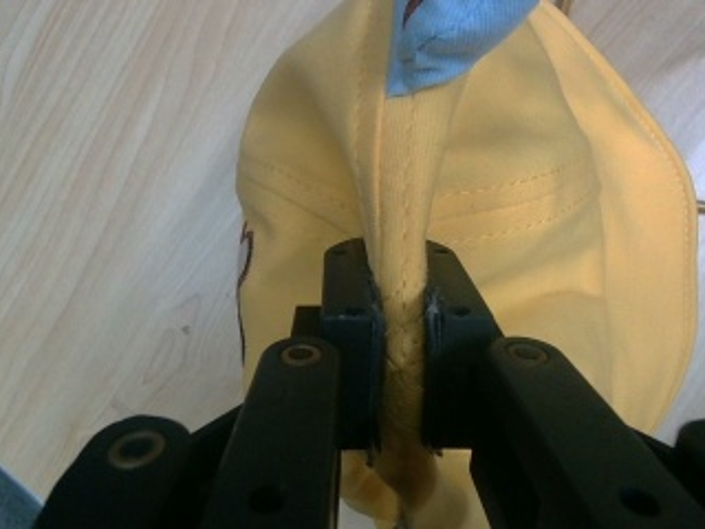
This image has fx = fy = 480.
Q: distance between the yellow hat at (x=536, y=221) and the wooden table at (x=62, y=188)?
[A] 255 millimeters [B] 547 millimeters [C] 119 millimeters [D] 1173 millimeters
A

At what distance from the camera does the wooden table at (x=62, y=188) appear?
[A] 569 millimeters [B] 128 millimeters [C] 269 millimeters [D] 1203 millimeters
C

So how far away from us is the spot at pixel (x=391, y=419) in this picture?
[A] 20 millimeters [B] 41 millimeters [C] 87 millimeters
C

How far are the spot at pixel (x=115, y=366) and the spot at pixel (x=203, y=384) from each other?
[A] 37 millimeters [B] 54 millimeters
B

Along the viewing direction, how far away is the yellow hat at (x=536, y=221)?
[A] 154 millimeters [B] 230 millimeters
A

Based on this photo, what's the distance between the spot at pixel (x=371, y=162) and the spot at pixel (x=234, y=309)?
[A] 186 millimeters [B] 580 millimeters [C] 397 millimeters [D] 272 millimeters
A

which is deeper the spot at pixel (x=67, y=327) or the spot at pixel (x=371, y=162)
[A] the spot at pixel (x=67, y=327) [B] the spot at pixel (x=371, y=162)
A

The spot at pixel (x=234, y=309) — depth?
[A] 259 millimeters [B] 167 millimeters [C] 402 millimeters [D] 624 millimeters
A

